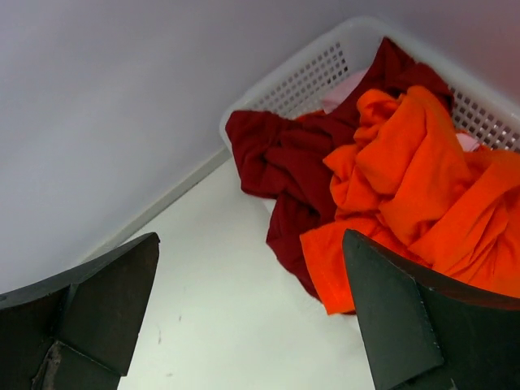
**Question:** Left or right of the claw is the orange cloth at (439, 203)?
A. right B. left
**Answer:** A

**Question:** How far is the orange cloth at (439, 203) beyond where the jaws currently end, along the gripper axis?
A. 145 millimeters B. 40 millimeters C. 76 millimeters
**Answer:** C

